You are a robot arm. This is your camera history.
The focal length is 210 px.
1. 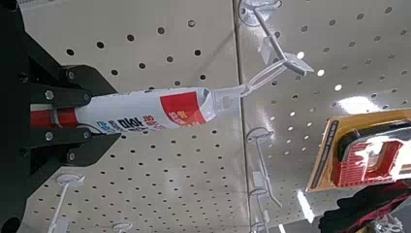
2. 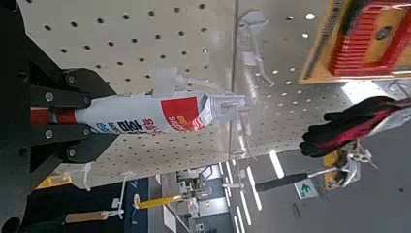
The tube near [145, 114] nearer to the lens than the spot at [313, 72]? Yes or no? Yes
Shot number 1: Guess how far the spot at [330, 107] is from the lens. 29.2cm
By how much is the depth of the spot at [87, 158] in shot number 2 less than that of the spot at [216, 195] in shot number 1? 28.2cm
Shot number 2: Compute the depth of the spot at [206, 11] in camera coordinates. 24.3cm
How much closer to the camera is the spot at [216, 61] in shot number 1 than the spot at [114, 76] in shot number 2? 7.1cm
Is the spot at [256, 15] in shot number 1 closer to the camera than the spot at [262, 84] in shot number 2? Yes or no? Yes
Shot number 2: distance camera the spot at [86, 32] 24.1cm
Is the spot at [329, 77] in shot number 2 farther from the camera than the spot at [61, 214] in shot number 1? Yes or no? No
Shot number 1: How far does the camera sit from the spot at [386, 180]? 25.9cm
